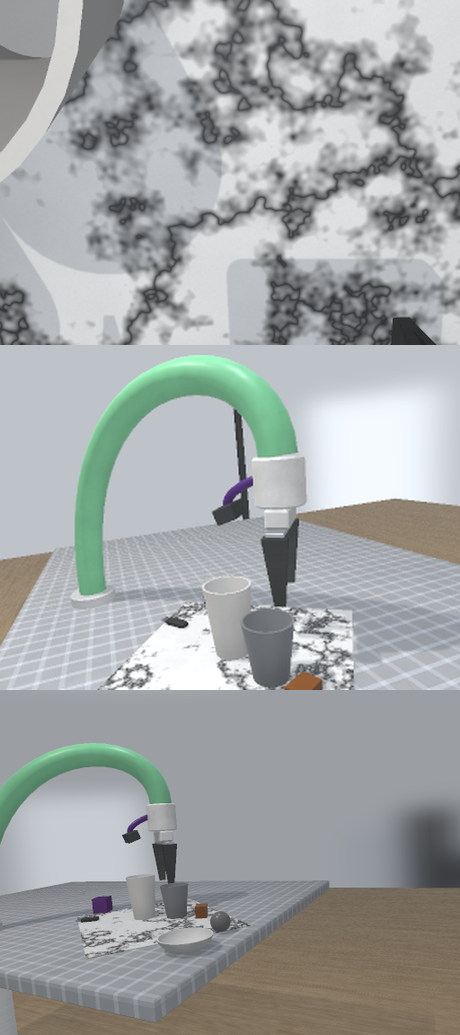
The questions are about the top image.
The surface at (324, 286) lies at roughly 8 inches from the camera.
The depth of the surface at (446, 206) is 8 inches.
In this image, the depth of the surface at (397, 140) is roughly 7 inches.
In camera coordinates, the surface at (196, 324) has a depth of 8 inches.
The surface at (37, 183) appears at a camera distance of 8 inches.
